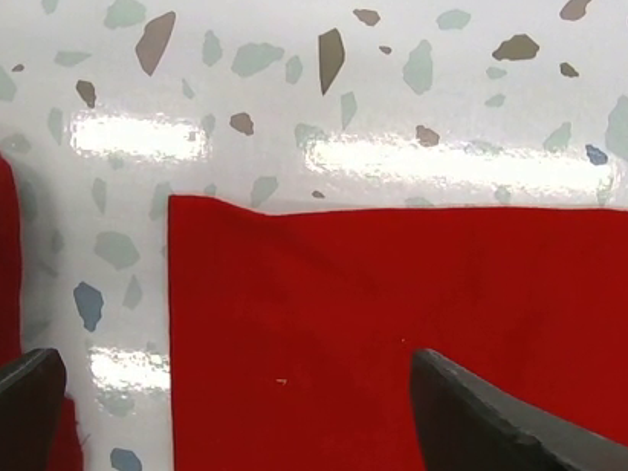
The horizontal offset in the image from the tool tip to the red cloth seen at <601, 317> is 15.5 cm right.
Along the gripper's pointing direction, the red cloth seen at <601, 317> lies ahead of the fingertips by 7.2 cm.
